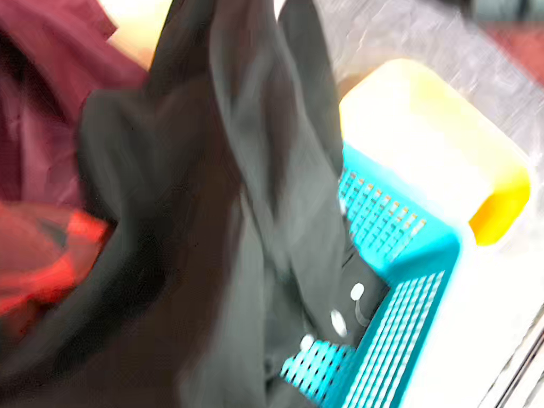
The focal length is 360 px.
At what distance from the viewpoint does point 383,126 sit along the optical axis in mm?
501

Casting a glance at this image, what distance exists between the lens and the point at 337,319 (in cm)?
36.0

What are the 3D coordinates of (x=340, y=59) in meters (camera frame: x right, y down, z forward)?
(0.107, -0.200, 0.554)

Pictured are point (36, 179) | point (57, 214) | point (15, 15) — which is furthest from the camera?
point (15, 15)

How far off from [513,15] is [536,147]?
0.534m

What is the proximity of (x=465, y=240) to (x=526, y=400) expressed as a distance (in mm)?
213

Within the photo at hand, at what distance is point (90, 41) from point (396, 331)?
1.302 ft

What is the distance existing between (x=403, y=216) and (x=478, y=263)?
15.8 centimetres

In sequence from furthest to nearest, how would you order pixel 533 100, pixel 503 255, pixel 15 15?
pixel 533 100
pixel 503 255
pixel 15 15

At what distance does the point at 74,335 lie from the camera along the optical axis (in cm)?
22.8

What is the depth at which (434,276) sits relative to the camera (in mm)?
329

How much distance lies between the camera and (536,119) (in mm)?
539

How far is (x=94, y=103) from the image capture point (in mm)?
289

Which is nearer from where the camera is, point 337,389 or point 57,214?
point 57,214

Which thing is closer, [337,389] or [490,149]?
[337,389]

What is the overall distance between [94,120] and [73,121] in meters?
0.019

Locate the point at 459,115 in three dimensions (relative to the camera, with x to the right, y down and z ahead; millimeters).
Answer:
(250, -109, 457)

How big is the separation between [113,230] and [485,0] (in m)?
0.227

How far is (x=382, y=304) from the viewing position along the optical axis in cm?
38.8

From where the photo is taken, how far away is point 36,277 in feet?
0.631

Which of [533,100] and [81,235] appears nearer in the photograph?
[81,235]

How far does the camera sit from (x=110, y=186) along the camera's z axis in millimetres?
261

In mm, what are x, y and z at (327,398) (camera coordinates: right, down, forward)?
(57, 187, 345)
